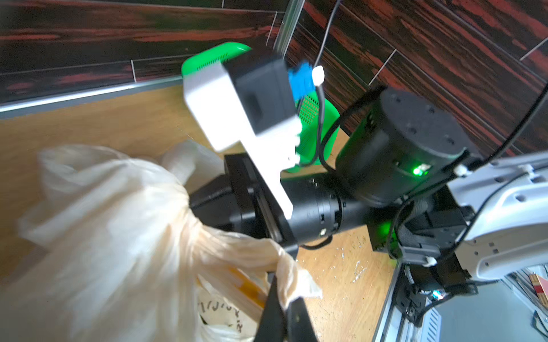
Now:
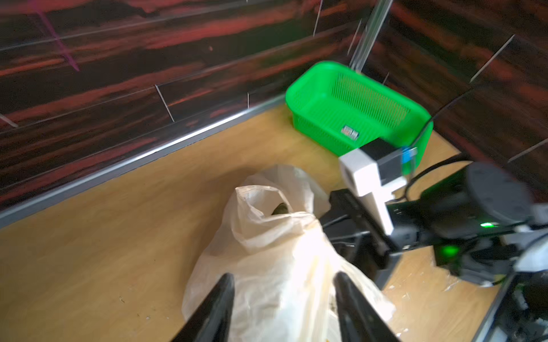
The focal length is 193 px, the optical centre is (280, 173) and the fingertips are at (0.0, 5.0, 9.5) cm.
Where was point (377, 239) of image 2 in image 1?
[271, 226]
